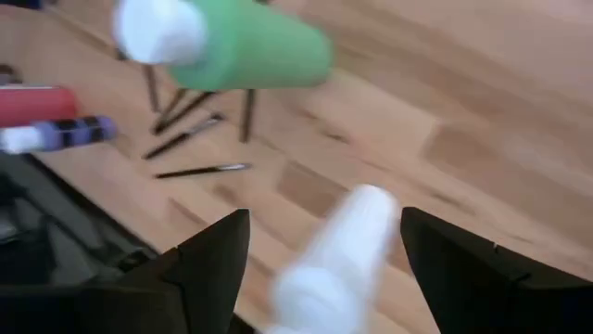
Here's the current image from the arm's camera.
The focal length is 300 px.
How much higher or lower than the tool line is the white cap @ (x=161, y=29), as seen by the wrist camera, in centimetres? Answer in JSON. Use signs: + is down.
Answer: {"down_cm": -6.5}
Is the white cap @ (x=161, y=29) sitting left or right of the fingertips? Answer in JSON.
Answer: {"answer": "left"}
If the gripper moves 6 cm in the direction it points, is it still short of the white cap @ (x=161, y=29), or not? Answer in JSON.
Answer: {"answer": false}
